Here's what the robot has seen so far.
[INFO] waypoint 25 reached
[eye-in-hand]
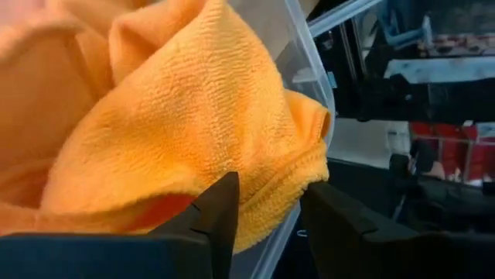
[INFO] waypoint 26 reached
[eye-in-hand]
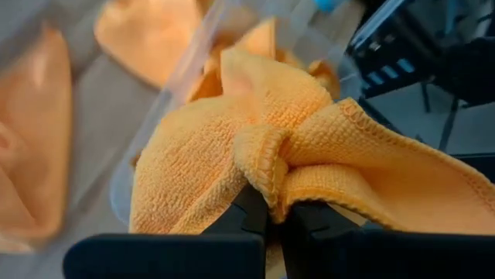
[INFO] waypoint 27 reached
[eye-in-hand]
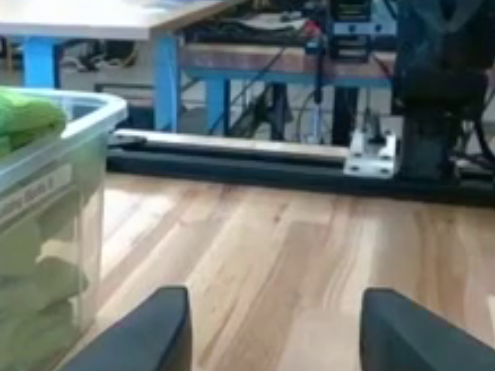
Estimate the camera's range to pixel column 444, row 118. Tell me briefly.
Pixel column 444, row 118 is at a depth of 734 millimetres.
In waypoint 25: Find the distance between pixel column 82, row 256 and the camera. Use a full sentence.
Pixel column 82, row 256 has a depth from the camera of 34 millimetres.
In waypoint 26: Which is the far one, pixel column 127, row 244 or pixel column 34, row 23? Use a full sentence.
Measured from the camera, the farther of pixel column 127, row 244 and pixel column 34, row 23 is pixel column 34, row 23.
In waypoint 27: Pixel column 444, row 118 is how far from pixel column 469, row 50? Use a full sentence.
As the crow flies, pixel column 469, row 50 to pixel column 444, row 118 is 191 millimetres.
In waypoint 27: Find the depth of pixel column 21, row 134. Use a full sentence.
The estimated depth of pixel column 21, row 134 from the camera is 353 millimetres.
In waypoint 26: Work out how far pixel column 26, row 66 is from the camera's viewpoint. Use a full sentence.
The distance between the lens and pixel column 26, row 66 is 297 millimetres.
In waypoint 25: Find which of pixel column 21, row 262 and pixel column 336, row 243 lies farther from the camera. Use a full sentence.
Between pixel column 21, row 262 and pixel column 336, row 243, the object deeper in the scene is pixel column 336, row 243.
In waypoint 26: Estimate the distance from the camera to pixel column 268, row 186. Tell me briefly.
The depth of pixel column 268, row 186 is 79 millimetres.
